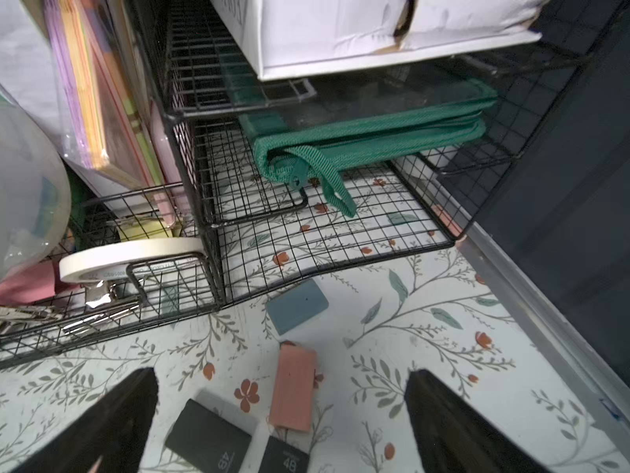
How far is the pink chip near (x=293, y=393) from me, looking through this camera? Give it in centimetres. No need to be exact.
17 centimetres

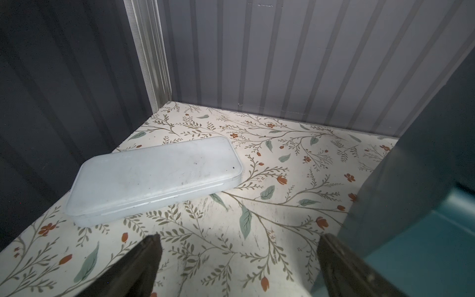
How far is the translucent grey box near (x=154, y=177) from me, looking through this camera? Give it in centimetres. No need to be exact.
21 centimetres

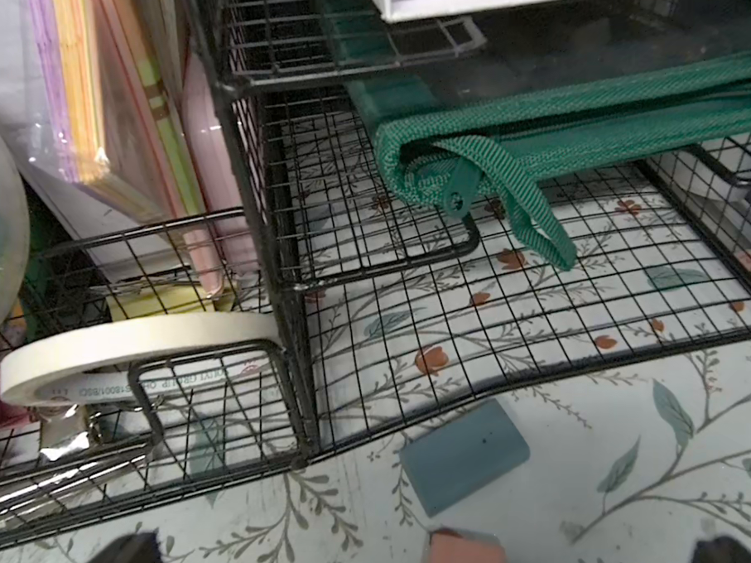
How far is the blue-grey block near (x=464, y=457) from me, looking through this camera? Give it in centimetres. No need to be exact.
21 centimetres

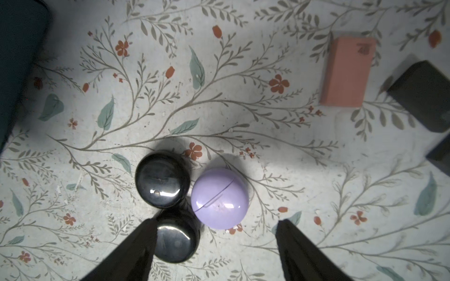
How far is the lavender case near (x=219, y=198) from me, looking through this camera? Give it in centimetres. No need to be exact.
13 centimetres

